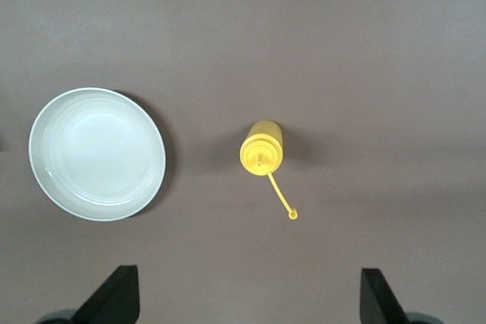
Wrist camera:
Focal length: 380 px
camera-to-cream plate distance:
563 mm
the cream plate - width:
198 mm
